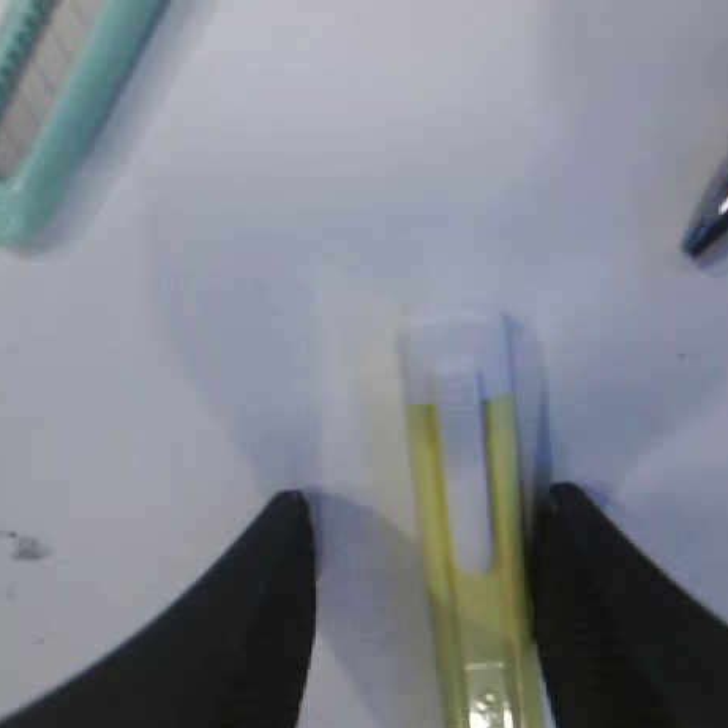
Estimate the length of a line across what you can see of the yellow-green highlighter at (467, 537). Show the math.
Actual size ≈ 1.5 cm
Opposite edges: (422, 542), (522, 533)
Size in the image = sqrt((522 - 422)^2 + (542 - 533)^2) = 100 px
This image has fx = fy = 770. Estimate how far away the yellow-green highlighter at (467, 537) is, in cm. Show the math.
Distance = focal length * actual size / size in the image = 770 * 1.5 / 100 = 11.6 cm
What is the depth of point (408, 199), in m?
0.111
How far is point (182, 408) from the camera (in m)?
0.120
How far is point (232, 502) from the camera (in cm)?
12.3
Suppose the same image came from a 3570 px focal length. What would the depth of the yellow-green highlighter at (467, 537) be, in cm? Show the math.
Distance = focal length * actual size / size in the image = 3570 * 1.5 / 100 = 53.5 cm
